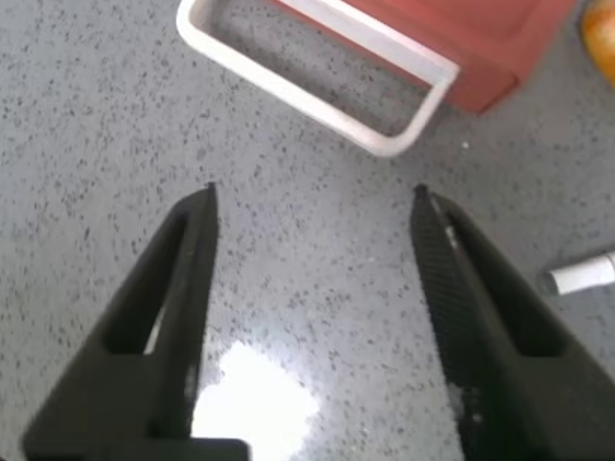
closer one (the handle at x=311, y=61, the drawer at x=462, y=3): the drawer
closer one (the surface at x=562, y=412, the surface at x=42, y=389): the surface at x=562, y=412
closer one (the surface at x=12, y=130, the surface at x=517, y=71): the surface at x=517, y=71
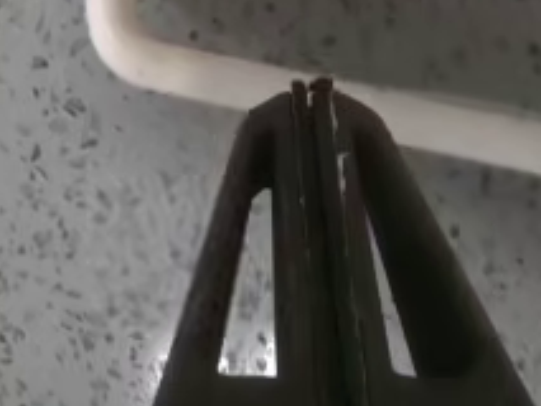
closer one (the surface at x=285, y=260, the handle at x=529, y=153): the surface at x=285, y=260
closer one (the surface at x=359, y=326, the surface at x=425, y=153): the surface at x=359, y=326
closer one (the surface at x=92, y=364, the surface at x=351, y=211): the surface at x=351, y=211
